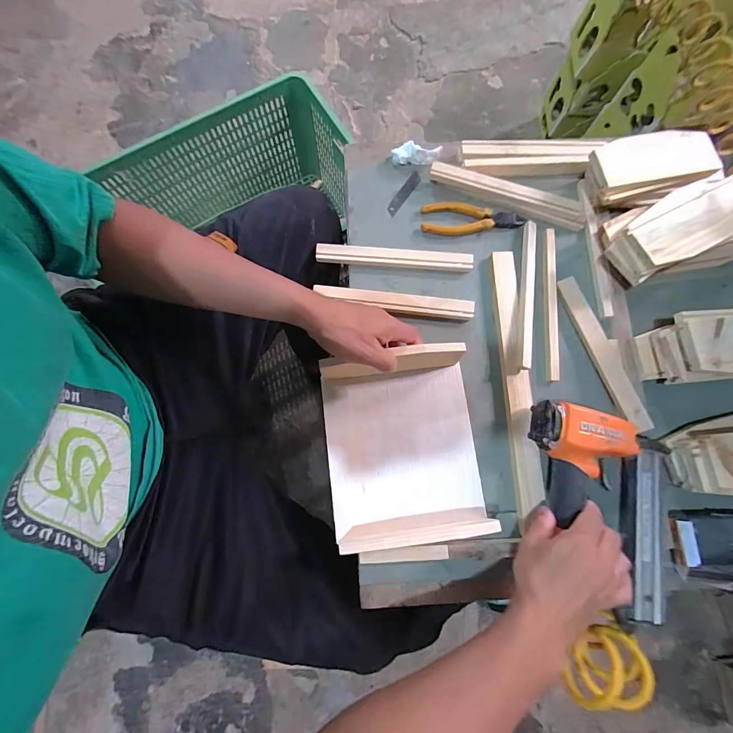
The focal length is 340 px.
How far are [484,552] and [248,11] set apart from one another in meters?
1.870

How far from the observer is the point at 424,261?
49.9 cm

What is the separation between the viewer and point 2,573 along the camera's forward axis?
0.184m

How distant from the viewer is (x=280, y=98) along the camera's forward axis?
0.805 meters

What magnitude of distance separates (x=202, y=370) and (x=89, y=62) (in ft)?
5.005

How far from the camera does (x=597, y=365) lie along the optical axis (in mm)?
470

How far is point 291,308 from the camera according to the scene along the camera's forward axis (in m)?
0.351

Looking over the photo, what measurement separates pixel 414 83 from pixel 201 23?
820mm

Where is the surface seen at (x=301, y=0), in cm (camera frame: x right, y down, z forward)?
(-23.1, -130.9, 121.4)

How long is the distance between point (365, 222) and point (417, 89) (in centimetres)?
96.4

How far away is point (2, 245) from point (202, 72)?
1400mm

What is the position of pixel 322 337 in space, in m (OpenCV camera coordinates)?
(-0.047, -0.031, 0.361)

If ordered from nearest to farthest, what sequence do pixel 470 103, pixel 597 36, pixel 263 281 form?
pixel 263 281 < pixel 597 36 < pixel 470 103

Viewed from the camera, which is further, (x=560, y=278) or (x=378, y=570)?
(x=560, y=278)

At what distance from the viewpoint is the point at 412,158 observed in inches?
20.69

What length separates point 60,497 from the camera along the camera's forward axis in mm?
258

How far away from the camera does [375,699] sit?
0.282 metres

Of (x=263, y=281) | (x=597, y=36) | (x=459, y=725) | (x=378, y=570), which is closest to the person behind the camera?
(x=459, y=725)

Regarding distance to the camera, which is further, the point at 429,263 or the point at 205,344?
the point at 429,263

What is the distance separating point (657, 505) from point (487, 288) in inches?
13.43

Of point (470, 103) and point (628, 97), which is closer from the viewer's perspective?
point (628, 97)

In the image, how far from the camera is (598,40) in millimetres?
787

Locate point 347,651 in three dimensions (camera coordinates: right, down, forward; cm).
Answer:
(-2.4, 35.9, 42.7)
